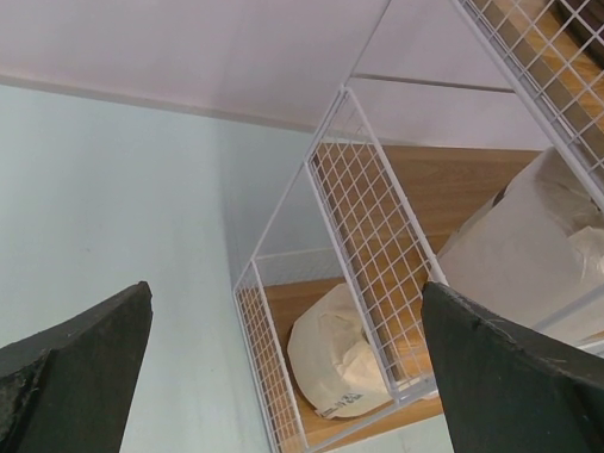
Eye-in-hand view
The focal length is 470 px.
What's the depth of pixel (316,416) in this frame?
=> 48.5 cm
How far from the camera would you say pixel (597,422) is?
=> 6.6 cm
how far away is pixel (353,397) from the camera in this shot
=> 42.2 cm
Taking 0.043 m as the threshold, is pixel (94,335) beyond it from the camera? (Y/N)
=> Y
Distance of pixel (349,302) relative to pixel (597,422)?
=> 37.6 cm
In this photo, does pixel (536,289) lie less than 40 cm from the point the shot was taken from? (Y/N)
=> Y
